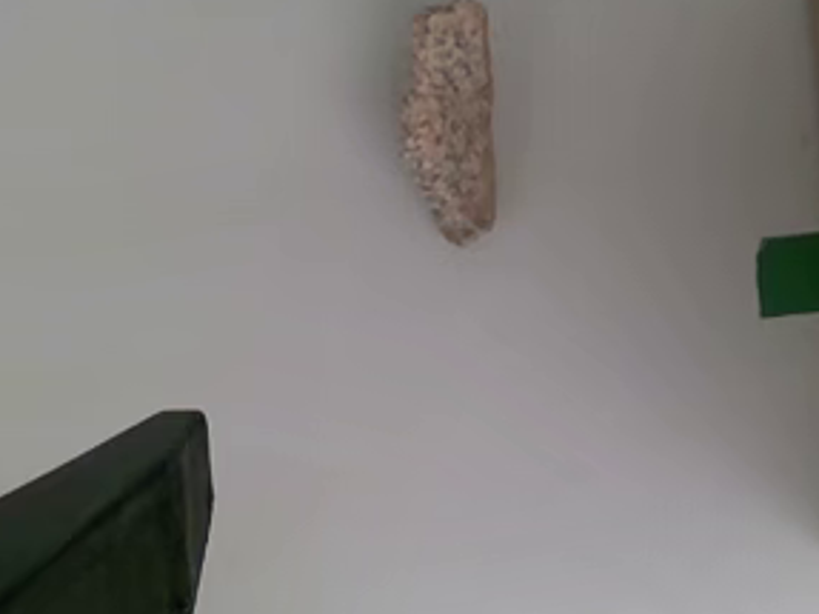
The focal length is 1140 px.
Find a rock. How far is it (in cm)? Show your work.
Location: (446, 115)
Opposite edges: (444, 7), (452, 241)
Apparent span = sqrt((452 - 444)^2 + (241 - 7)^2) = 234 px
Real span: about 6.7 cm
Depth = focal length * real span / apparent span = 1140 * 6.7 / 234 = 32.6 cm
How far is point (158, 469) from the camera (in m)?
0.092
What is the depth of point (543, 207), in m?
0.352
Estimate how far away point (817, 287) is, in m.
0.364
